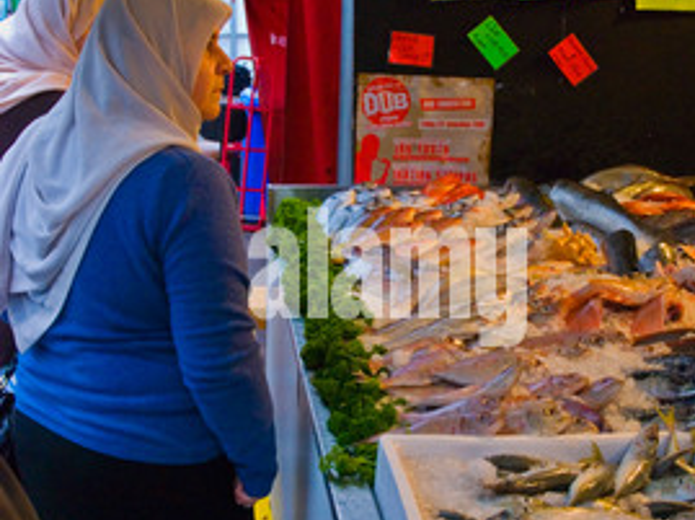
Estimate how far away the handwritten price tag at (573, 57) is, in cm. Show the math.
Endpoints: (559, 41), (587, 79)
Physical size ≈ 27.6 cm
Size in the image = √((587 - 559)² + (79 - 41)²) = 47 px
Focal length ≈ 950 px
Distance from the camera = focal length × physical size / size in the image = 950 × 27.6 / 47 = 557.9 cm
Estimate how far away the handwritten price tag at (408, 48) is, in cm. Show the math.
Endpoints: (388, 49), (434, 49)
Physical size ≈ 26.8 cm
Size in the image = 434 - 388 = 46 px
Distance from the camera = focal length × physical size / size in the image = 950 × 26.8 / 46 = 553.5 cm
